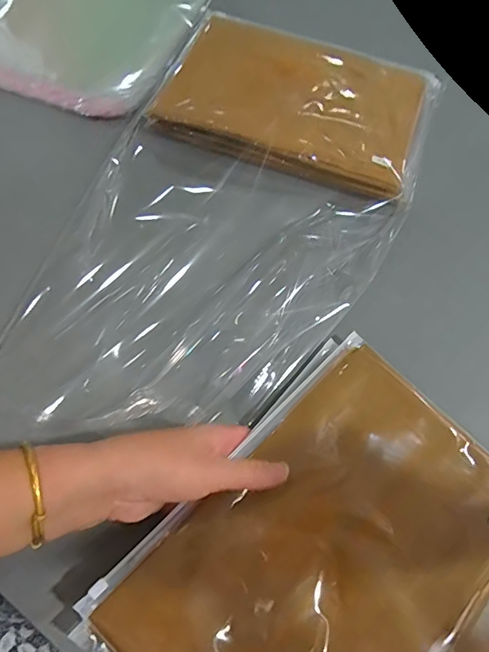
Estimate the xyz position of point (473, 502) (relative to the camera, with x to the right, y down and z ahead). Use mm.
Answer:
(174, 134, 372)

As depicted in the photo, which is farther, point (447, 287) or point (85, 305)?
point (447, 287)

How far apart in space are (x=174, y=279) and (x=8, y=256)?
8.65 inches

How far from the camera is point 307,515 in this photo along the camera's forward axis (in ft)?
1.166

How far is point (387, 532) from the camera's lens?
14.04 inches

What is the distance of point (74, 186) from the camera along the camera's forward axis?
0.528 metres

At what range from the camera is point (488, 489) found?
0.377 metres

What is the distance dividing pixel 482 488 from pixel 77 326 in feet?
1.155

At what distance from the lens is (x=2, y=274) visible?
533mm

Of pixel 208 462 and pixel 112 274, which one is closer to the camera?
pixel 208 462

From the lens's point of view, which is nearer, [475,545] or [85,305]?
[475,545]

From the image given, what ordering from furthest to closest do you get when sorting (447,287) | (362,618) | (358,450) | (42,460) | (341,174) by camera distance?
(447,287) → (341,174) → (358,450) → (362,618) → (42,460)

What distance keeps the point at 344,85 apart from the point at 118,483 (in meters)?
0.477

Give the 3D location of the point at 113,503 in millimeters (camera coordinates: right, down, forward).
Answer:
(-83, 113, 310)

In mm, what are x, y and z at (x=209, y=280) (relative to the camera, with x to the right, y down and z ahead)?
(-32, -41, 444)

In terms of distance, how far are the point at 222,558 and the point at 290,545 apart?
0.160ft

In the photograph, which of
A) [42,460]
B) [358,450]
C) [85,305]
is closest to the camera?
[42,460]

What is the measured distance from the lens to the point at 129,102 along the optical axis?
0.551 m

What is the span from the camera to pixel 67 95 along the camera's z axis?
0.558 metres

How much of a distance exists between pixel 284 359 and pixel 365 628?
0.652ft

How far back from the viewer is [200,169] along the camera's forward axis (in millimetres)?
511

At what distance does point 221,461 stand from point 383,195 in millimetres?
320

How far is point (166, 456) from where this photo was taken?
31.2 centimetres
